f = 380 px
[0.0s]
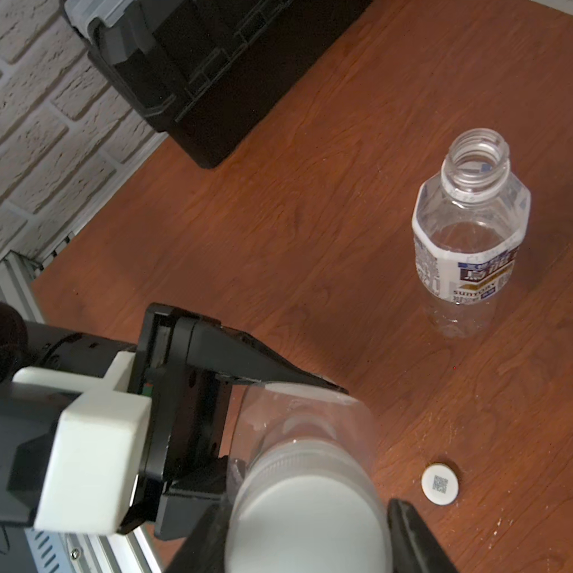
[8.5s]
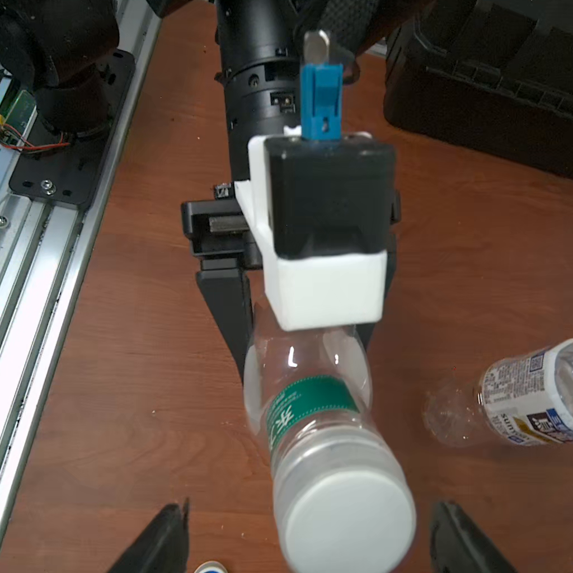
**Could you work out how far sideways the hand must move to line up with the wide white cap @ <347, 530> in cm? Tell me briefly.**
Probably 1 cm to the right.

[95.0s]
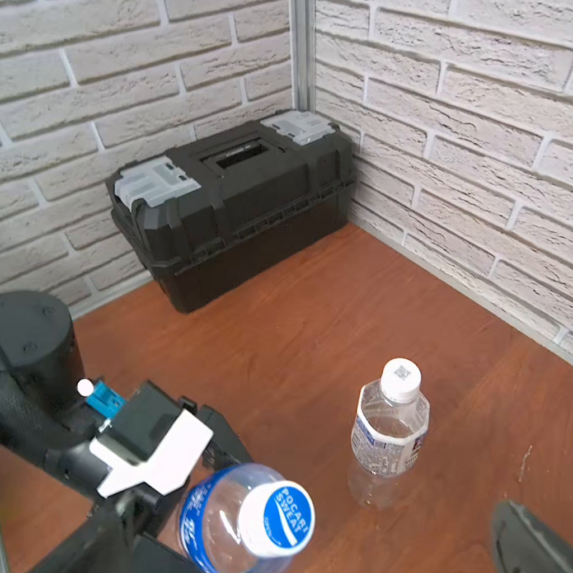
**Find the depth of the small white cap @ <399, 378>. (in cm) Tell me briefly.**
Around 30 cm.

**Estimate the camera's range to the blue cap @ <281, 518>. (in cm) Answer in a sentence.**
It's about 16 cm away.

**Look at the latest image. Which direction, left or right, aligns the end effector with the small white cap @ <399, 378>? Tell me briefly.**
Right, judging by the image.

